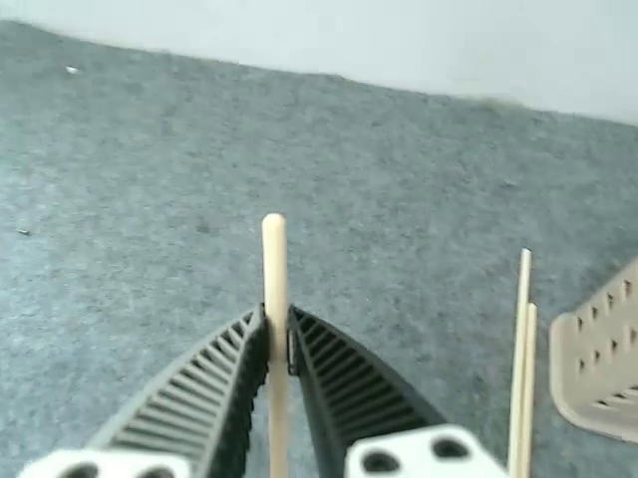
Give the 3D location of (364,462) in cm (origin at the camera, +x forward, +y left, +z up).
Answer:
(7.0, -0.8, -3.4)

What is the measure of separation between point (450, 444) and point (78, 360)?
0.233m

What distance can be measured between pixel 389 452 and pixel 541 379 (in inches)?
9.03

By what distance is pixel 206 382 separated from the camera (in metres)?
0.092

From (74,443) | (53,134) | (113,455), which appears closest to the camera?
(113,455)

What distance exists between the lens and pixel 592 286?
0.945 feet

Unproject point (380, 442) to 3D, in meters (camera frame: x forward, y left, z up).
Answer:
(0.072, -0.011, -0.032)

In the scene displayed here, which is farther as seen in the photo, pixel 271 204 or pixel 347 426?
pixel 271 204

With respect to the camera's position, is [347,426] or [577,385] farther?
[577,385]

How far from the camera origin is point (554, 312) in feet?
0.918

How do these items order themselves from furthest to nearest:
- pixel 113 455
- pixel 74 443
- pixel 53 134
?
pixel 53 134 > pixel 74 443 > pixel 113 455

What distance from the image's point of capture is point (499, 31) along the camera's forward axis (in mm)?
339

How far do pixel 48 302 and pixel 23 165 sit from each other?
10.4 cm

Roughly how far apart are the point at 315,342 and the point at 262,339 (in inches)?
0.69

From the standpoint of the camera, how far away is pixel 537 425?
0.812 ft

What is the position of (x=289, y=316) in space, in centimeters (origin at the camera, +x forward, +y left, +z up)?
(12.6, 0.6, -2.2)

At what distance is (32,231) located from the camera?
0.921 feet

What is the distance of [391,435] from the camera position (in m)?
0.079

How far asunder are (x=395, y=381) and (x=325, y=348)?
0.066 ft

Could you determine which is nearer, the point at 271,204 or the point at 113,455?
the point at 113,455

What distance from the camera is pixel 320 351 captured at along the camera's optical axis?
0.105m

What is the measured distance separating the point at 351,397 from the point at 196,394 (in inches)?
1.19

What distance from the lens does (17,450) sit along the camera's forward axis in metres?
0.231
